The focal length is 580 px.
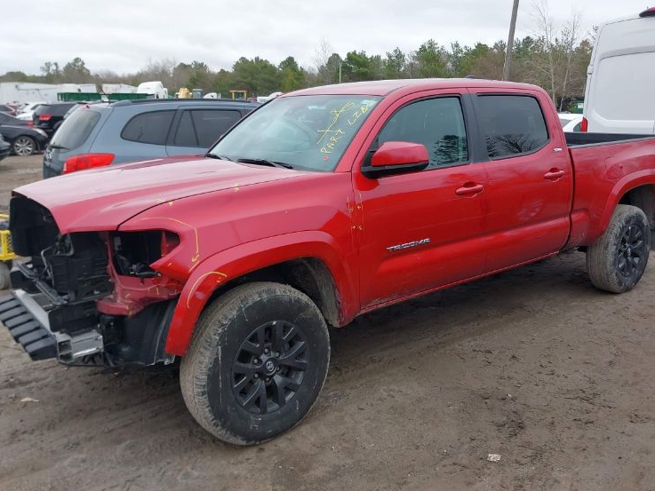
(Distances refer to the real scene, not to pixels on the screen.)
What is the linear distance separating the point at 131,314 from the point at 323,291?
109 centimetres

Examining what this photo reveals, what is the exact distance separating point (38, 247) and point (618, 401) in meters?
3.58

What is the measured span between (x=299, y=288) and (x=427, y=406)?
3.41 feet

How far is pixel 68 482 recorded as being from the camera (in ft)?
9.36

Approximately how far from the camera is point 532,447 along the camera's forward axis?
3.07m

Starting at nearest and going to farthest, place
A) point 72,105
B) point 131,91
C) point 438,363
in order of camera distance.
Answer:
point 438,363
point 72,105
point 131,91

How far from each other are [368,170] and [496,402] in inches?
63.1

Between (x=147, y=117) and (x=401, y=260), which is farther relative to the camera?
(x=147, y=117)

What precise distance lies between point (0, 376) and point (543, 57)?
110ft

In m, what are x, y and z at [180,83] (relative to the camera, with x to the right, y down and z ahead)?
(-20.11, -22.33, 79.77)

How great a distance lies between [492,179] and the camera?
4.05m

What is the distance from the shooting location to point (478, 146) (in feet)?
13.3

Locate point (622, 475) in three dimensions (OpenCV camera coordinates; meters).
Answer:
(1.44, 1.12, 2.84)

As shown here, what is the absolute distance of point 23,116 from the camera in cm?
3020

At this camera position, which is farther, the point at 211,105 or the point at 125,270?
the point at 211,105

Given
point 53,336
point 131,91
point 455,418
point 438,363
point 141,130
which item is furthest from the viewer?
point 131,91

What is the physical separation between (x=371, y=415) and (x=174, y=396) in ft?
4.03

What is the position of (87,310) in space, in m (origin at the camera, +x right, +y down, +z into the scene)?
(-1.16, 0.31, 2.83)

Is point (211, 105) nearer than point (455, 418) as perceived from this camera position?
No

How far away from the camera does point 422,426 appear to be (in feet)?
10.7

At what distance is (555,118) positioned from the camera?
4713 millimetres

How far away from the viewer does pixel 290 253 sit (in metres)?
3.04

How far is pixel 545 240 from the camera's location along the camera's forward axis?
14.9ft
